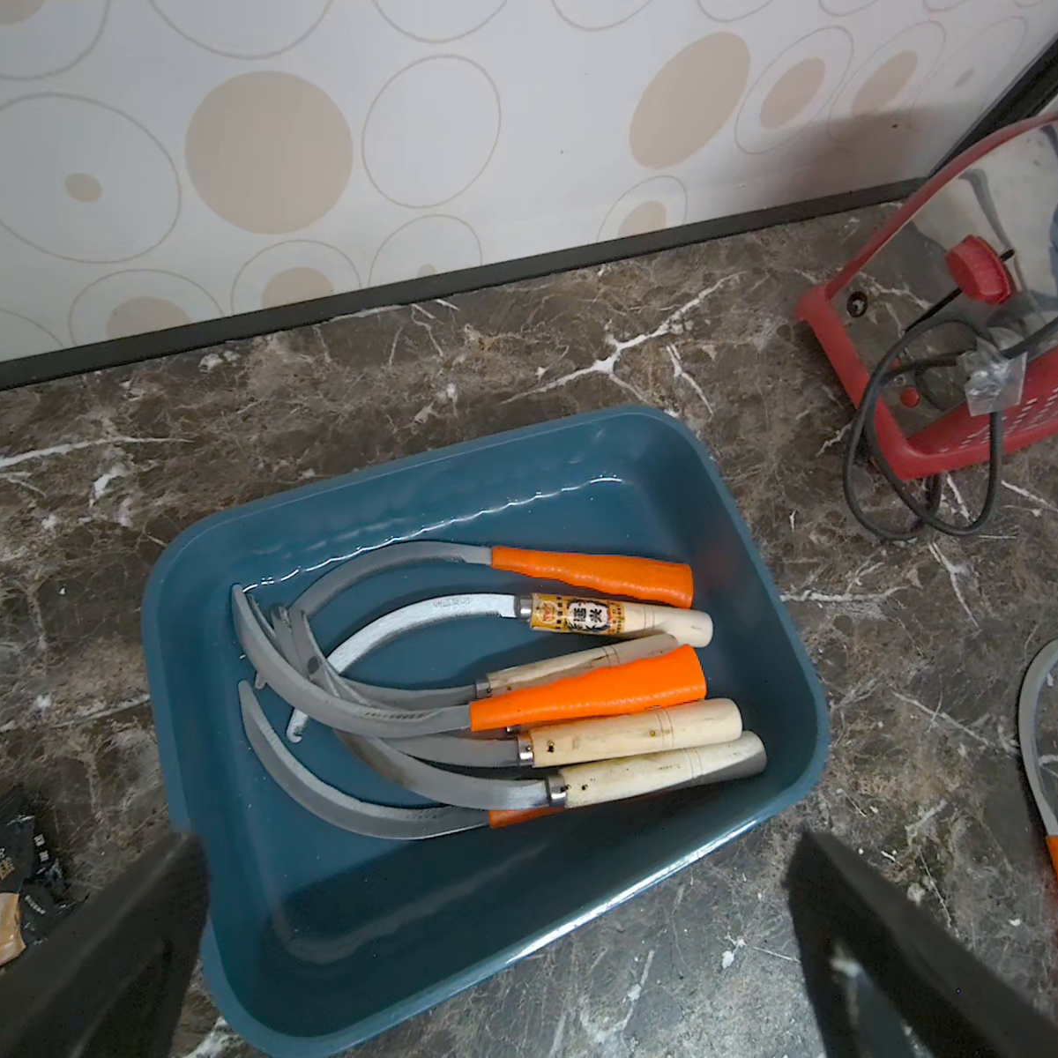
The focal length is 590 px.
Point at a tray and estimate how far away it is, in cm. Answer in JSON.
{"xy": [357, 927], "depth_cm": 32.5}
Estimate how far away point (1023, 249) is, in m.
0.39
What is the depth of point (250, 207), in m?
0.41
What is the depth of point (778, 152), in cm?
57.5
